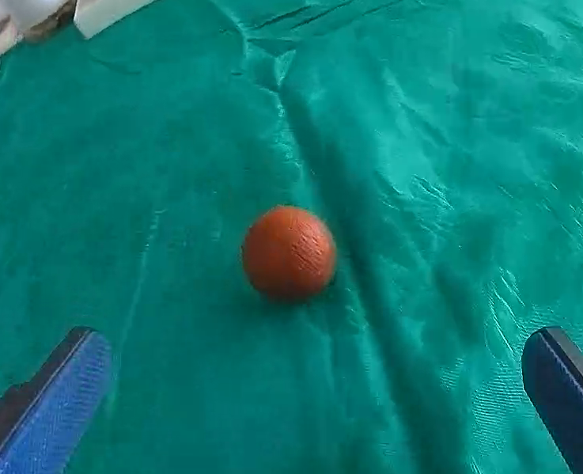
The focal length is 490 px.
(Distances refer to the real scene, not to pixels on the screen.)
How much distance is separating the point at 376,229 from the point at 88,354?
0.114 metres

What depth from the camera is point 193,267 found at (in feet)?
0.663

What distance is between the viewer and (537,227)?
0.158 metres

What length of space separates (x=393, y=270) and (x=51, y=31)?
45.3 centimetres

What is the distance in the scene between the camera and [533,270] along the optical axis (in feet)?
0.494

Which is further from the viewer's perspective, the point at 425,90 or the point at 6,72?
the point at 6,72

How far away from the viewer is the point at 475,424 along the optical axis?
13.2cm

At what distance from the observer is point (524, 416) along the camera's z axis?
0.417ft

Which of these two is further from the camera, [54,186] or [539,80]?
[54,186]

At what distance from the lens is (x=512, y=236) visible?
0.160 meters

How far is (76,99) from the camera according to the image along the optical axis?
32.7 cm

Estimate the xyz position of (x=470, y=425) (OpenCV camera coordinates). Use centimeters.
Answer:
(5.3, 5.8, 13.2)

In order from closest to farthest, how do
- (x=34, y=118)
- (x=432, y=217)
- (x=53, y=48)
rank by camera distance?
(x=432, y=217)
(x=34, y=118)
(x=53, y=48)

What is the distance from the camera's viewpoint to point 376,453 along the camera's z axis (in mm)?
138

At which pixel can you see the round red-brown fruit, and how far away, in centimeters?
(289, 253), 16.0 centimeters

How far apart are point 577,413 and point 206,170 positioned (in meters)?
0.193

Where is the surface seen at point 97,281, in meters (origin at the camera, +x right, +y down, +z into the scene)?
(-0.091, 0.022, 0.217)

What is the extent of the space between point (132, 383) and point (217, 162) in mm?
111
